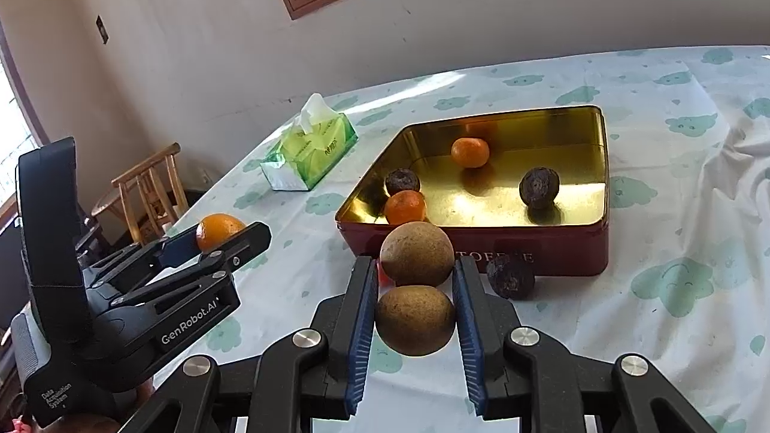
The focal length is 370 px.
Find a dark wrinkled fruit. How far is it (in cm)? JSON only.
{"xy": [541, 184], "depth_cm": 31.1}
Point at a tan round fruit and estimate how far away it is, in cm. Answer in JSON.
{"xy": [415, 316], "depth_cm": 10.1}
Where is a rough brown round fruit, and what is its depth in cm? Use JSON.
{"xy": [398, 181], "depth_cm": 39.8}
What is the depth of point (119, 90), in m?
2.027
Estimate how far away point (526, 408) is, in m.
0.063
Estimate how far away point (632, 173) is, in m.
0.311
